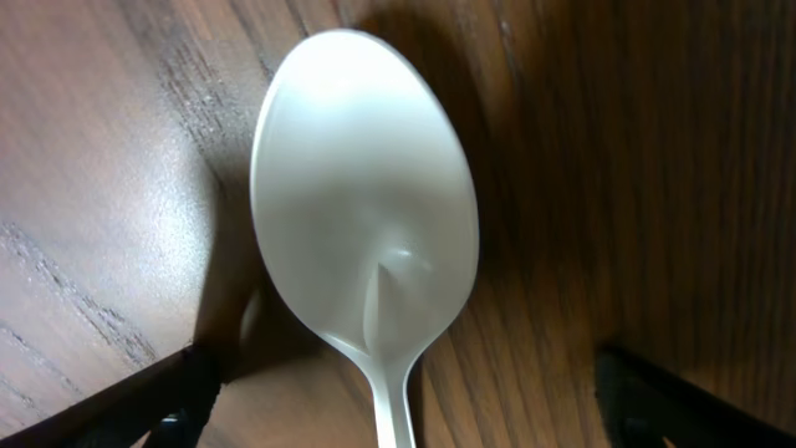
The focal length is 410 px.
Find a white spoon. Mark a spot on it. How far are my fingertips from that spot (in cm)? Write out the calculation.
Where the fingertips would meet: at (397, 367), depth ~ 9.5 cm
White spoon: at (366, 212), depth ~ 7.3 cm
Forward = object depth - fingertip depth = 7.3 - 9.5 = -2.2 cm
Right of the fingertips ~ -0.5 cm
Down from the fingertips ~ -3.6 cm
Total distance = sqrt(forward**2 + right**2 + down**2) = sqrt((-2.2)**2 + (-0.5)**2 + (-3.6)**2) = 4.2 cm
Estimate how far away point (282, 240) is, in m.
0.074
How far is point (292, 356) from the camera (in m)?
0.095
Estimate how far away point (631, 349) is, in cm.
9.4
